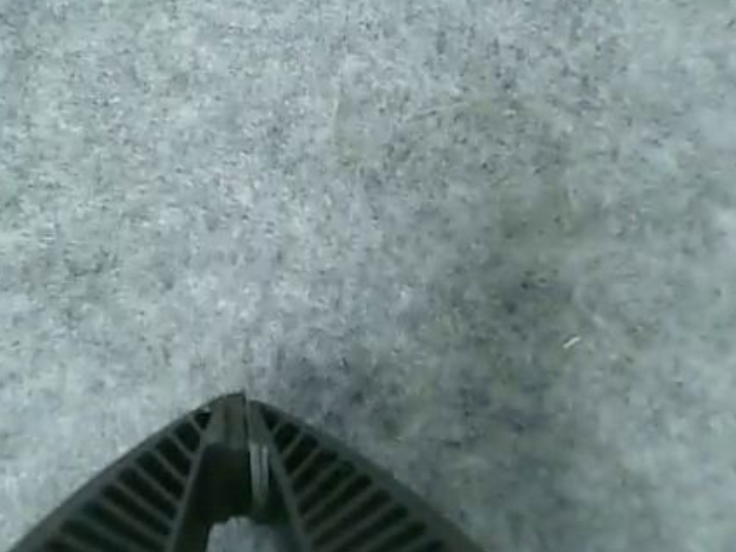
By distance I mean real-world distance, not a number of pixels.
The segment joining point (394, 273) and point (688, 407) has a length of 6.7 centimeters.
From the lens, point (2, 186) is about 16.5 centimeters away.
The picture puts point (212, 315) at a depth of 16.3 centimeters.
